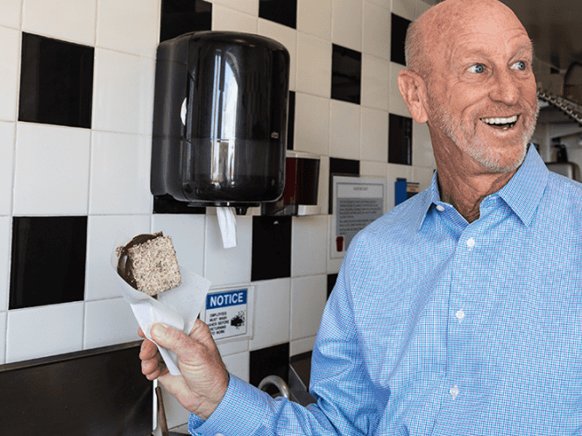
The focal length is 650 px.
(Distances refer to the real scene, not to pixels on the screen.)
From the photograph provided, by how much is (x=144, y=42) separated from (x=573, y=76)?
2.49m

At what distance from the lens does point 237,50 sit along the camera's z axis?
145 centimetres

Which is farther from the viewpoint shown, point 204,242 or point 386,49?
point 386,49

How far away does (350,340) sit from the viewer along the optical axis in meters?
1.24

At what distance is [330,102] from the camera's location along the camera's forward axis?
2203mm

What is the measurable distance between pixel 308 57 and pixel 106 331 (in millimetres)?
1108

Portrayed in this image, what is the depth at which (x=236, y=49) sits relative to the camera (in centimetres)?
145

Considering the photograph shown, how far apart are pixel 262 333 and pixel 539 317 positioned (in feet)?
3.47

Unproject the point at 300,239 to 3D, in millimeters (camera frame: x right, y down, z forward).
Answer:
(30, 69, 2092)

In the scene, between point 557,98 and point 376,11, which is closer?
point 376,11

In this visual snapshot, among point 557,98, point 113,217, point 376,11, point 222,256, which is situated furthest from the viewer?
point 557,98

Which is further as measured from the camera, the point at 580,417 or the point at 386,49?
the point at 386,49

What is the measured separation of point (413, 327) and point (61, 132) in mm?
837

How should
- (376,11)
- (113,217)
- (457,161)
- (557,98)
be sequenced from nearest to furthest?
(457,161) < (113,217) < (376,11) < (557,98)

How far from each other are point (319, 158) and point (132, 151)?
64 cm

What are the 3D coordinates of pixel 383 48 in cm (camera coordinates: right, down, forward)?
(35, -65, 248)

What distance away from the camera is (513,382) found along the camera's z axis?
1009 mm

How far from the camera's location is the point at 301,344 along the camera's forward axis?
2.13m

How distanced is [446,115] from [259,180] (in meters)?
0.48

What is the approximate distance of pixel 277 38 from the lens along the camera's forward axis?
1971mm

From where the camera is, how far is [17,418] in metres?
1.27

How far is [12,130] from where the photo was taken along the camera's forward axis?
1295 mm

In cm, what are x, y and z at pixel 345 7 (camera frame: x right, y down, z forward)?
(19, -74, 227)
